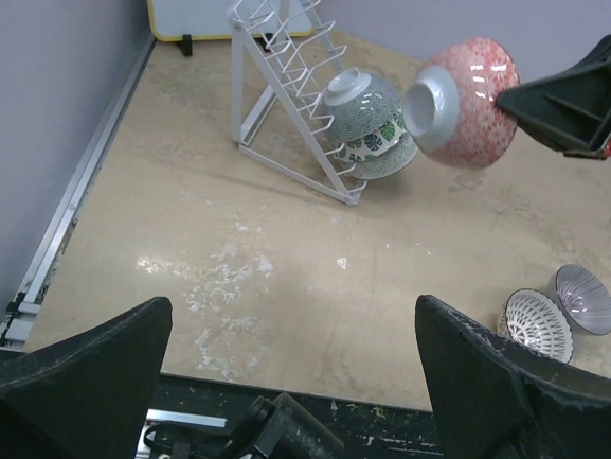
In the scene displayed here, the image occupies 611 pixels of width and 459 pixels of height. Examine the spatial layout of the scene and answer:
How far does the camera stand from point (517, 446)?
0.240 ft

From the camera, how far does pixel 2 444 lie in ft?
0.23

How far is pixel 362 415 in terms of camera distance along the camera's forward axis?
0.49 metres

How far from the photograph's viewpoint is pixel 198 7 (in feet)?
2.11

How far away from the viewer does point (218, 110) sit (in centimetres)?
63.7

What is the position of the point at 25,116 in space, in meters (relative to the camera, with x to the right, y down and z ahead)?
(-0.280, -0.113, 0.416)

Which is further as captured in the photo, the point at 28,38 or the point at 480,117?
the point at 28,38

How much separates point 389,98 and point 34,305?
0.48 meters

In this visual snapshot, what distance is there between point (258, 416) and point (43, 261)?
12.69 inches

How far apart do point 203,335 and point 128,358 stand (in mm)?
377

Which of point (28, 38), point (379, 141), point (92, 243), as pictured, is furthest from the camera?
point (379, 141)

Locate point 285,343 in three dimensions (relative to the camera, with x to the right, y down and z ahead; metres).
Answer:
(-0.024, 0.139, 0.500)

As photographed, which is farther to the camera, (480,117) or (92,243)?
(92,243)

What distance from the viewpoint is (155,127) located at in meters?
0.59

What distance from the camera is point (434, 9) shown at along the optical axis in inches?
31.19

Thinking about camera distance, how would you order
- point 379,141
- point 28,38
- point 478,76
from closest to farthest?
point 478,76, point 28,38, point 379,141

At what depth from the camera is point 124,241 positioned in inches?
19.62

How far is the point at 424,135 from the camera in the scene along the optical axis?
0.35 m

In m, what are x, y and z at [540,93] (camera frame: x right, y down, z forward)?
(0.181, -0.105, 0.311)

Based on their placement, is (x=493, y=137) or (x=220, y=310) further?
(x=220, y=310)

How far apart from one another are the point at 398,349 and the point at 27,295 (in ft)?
1.47

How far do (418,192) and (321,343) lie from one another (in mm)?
323

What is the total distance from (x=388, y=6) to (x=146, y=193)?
0.59m
